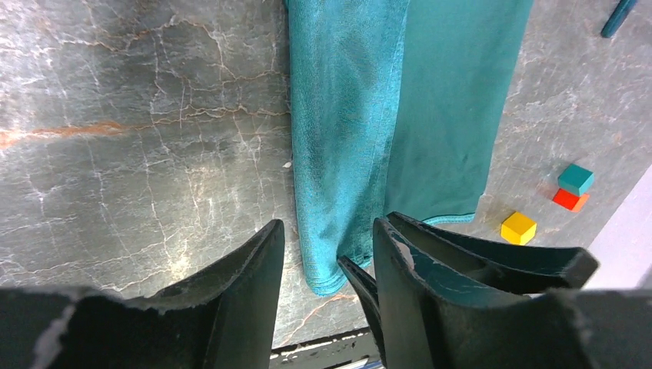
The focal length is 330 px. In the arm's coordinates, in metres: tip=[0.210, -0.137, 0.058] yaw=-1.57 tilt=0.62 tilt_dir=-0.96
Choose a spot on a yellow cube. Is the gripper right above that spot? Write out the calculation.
Yellow cube: pixel (519, 226)
Spot straight below the gripper: (280, 177)
Error right in the picture ≈ 0.272 m
Error up in the picture ≈ -0.137 m
Picture right, in the arm's axes = (cos(yaw), sin(yaw)) = (cos(-1.57), sin(-1.57)) = (0.001, -1.000)
Picture up, in the arm's axes = (-sin(yaw), cos(yaw)) = (1.000, 0.001)
Move = error right × picture right + error up × picture up = 0.272 × (0.001, -1.000) + (-0.137) × (1.000, 0.001) = (-0.137, -0.272) m
New position = tip + move = (0.210, -0.137) + (-0.137, -0.272) = (0.073, -0.409) m
Distance to move = √((-0.137)² + (-0.272)²) = 0.305 m
Lined up (within 0.02 m)? 0.305 ≥ 0.02, so no
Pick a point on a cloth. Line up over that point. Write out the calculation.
Cloth: pixel (392, 136)
Spot straight below the gripper: (280, 177)
Error right in the picture ≈ 0.073 m
Error up in the picture ≈ 0.012 m
Picture right, in the arm's axes = (cos(yaw), sin(yaw)) = (cos(-1.57), sin(-1.57)) = (0.001, -1.000)
Picture up, in the arm's axes = (-sin(yaw), cos(yaw)) = (1.000, 0.001)
Move = error right × picture right + error up × picture up = 0.073 × (0.001, -1.000) + 0.012 × (1.000, 0.001) = (0.012, -0.073) m
New position = tip + move = (0.210, -0.137) + (0.012, -0.073) = (0.222, -0.210) m
Distance to move = √(0.012² + (-0.073)²) = 0.074 m
Lined up to begin with (within 0.02 m)? 0.074 ≥ 0.02, so no
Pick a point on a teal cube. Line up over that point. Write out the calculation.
Teal cube: pixel (576, 178)
Spot straight below the gripper: (280, 177)
Error right in the picture ≈ 0.363 m
Error up in the picture ≈ -0.101 m
Picture right, in the arm's axes = (cos(yaw), sin(yaw)) = (cos(-1.57), sin(-1.57)) = (0.001, -1.000)
Picture up, in the arm's axes = (-sin(yaw), cos(yaw)) = (1.000, 0.001)
Move = error right × picture right + error up × picture up = 0.363 × (0.001, -1.000) + (-0.101) × (1.000, 0.001) = (-0.101, -0.363) m
New position = tip + move = (0.210, -0.137) + (-0.101, -0.363) = (0.109, -0.500) m
Distance to move = √((-0.101)² + (-0.363)²) = 0.377 m
Lined up to begin with (within 0.02 m)? 0.377 ≥ 0.02, so no
